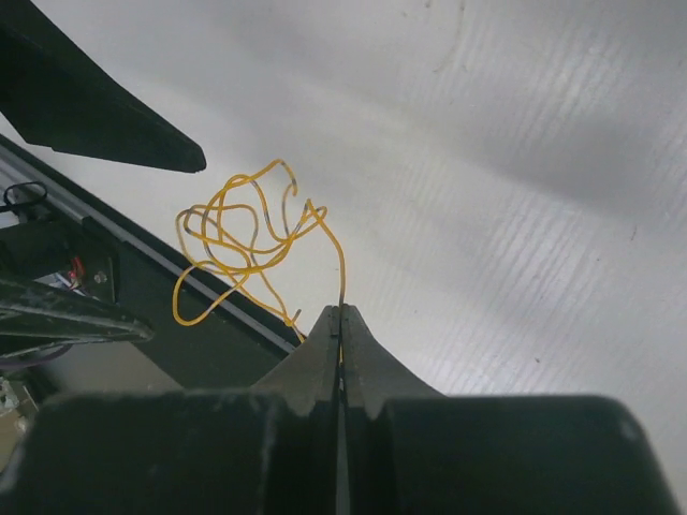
Q1. Need depth of the desk seen at (515, 161) from the camera. Answer in inches. Digits only.
A1. 7.8

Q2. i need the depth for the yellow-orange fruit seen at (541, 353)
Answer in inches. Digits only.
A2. no yellow-orange fruit visible

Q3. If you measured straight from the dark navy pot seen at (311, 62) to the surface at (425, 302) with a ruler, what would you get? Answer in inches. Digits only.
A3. not found

